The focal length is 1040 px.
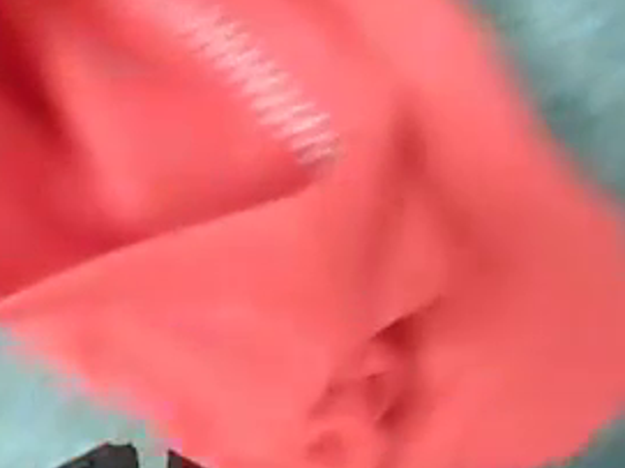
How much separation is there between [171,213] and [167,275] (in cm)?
1.3

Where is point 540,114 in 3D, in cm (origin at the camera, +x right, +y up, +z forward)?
(3.9, 2.0, 18.5)

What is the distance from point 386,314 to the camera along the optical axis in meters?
0.183

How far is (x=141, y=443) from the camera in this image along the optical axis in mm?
209

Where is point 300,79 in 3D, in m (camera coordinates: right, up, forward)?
(-0.002, 0.026, 0.176)

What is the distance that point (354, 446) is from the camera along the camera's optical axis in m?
0.190

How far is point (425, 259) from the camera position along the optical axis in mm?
184

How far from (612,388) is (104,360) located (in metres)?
0.091

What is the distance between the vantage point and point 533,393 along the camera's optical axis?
18.8cm

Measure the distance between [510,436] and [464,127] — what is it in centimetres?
5.6

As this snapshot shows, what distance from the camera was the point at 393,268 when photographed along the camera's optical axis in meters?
0.181

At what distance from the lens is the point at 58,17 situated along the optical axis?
171 millimetres

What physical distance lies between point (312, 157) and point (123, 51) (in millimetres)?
36

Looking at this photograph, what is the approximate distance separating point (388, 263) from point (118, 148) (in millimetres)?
51

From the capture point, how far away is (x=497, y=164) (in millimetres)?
183

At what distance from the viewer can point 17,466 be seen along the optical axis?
0.210 meters

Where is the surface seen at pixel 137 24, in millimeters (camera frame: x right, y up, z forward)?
(-29, 35, 173)
